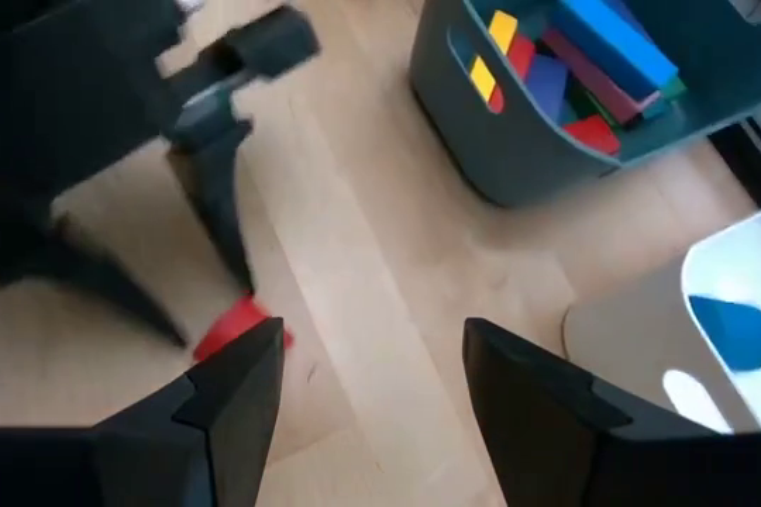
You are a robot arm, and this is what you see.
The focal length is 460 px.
Prompt: If the image were displayed upside down on a monitor, which of the blue block @ (615, 47) or the small red block @ (251, 310) would a viewer see further up the screen?
Response: the small red block

Prompt: Which side of the blue block @ (615, 47), right or left from the camera's view, is nearer to the small red block @ (251, 310) for a hand to reach in?
Response: left

Prompt: Should I tell a person facing the camera to turn to their left from the small red block @ (251, 310) to find the blue block @ (615, 47)?
Response: yes

